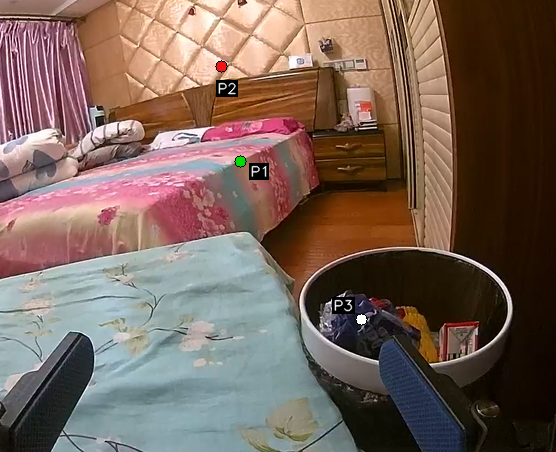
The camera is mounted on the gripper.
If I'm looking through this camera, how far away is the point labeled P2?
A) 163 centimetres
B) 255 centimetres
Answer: B
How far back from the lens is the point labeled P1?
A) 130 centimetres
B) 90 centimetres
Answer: A
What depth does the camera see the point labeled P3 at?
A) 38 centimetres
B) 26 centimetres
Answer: B
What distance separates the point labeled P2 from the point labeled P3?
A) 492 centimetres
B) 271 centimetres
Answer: B
